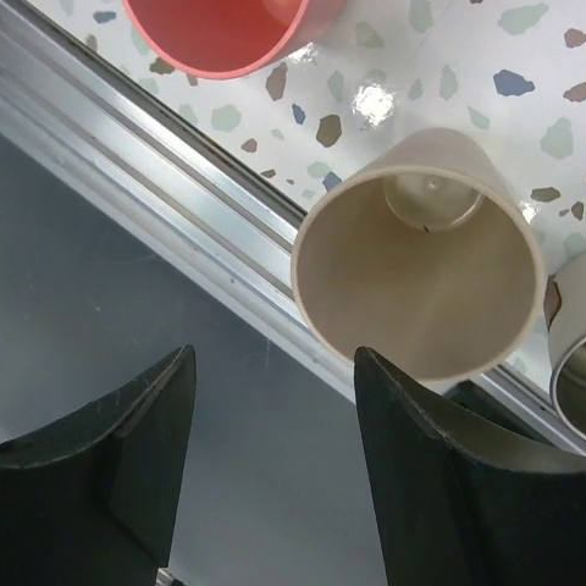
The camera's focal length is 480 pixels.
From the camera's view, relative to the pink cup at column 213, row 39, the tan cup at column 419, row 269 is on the right.
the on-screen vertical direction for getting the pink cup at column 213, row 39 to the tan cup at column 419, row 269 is down
